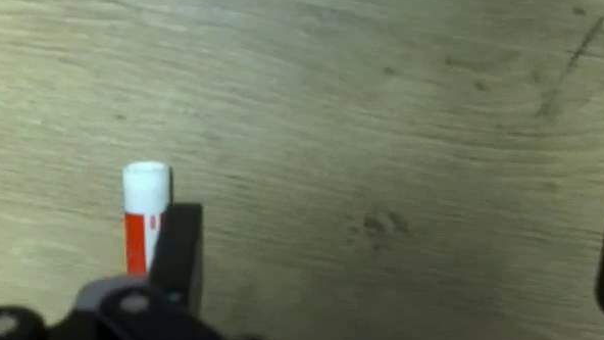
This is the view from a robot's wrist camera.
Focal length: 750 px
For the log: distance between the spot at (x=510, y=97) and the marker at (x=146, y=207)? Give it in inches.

My estimate is 6 inches.

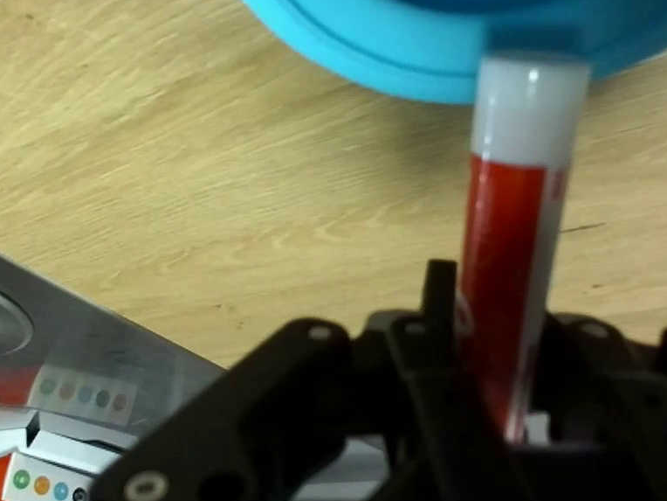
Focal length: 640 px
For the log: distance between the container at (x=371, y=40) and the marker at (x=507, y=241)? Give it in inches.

My estimate is 2 inches.

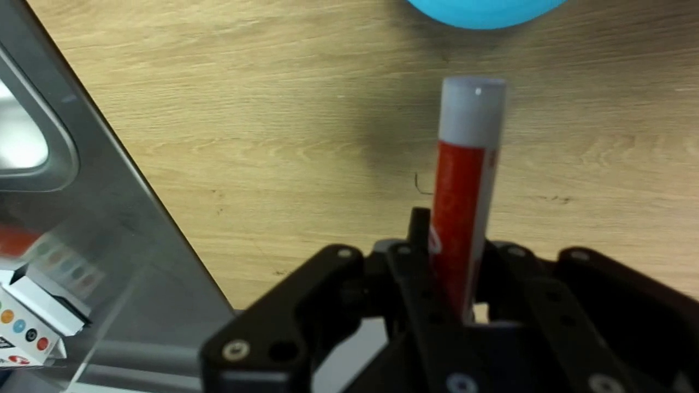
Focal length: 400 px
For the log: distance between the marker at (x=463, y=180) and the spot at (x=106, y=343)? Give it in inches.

My estimate is 35 inches.

